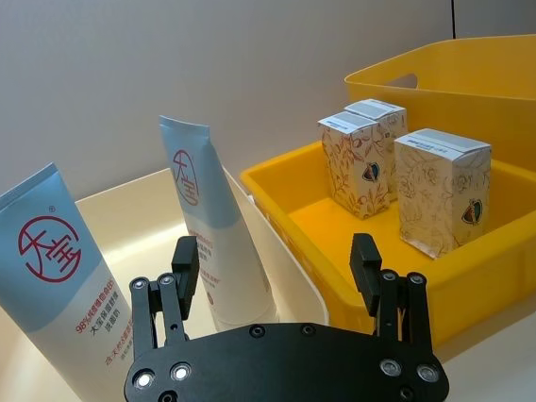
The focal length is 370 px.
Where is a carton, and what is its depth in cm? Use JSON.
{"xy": [390, 114], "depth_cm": 36.3}
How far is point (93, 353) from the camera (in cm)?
22.1
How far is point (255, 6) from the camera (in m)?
0.449
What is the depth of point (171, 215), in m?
0.475
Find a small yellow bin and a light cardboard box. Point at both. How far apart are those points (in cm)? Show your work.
Small yellow bin: pixel (501, 267), depth ~ 22.6 cm
Light cardboard box: pixel (443, 168), depth ~ 26.4 cm
Gap across the image ~ 6.4 cm
Depth gap = 26.4 - 22.6 = 3.8 cm
Straight-line distance = sqrt(gap across the image**2 + depth gap**2) = sqrt(6.4**2 + 3.8**2) = 7.4 cm
